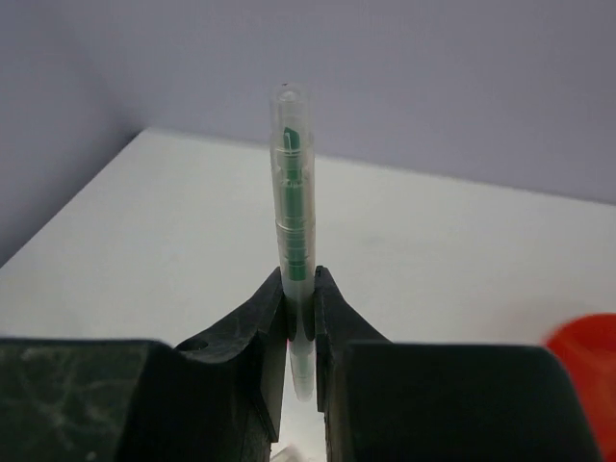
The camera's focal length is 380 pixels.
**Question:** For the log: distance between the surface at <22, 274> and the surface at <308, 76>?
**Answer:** Approximately 549 mm

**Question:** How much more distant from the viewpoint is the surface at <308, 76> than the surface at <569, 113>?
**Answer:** Approximately 112 mm

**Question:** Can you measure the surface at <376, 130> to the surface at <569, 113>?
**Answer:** Approximately 237 mm

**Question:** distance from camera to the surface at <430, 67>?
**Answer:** Approximately 446 mm

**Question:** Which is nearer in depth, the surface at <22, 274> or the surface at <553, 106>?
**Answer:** The surface at <553, 106>

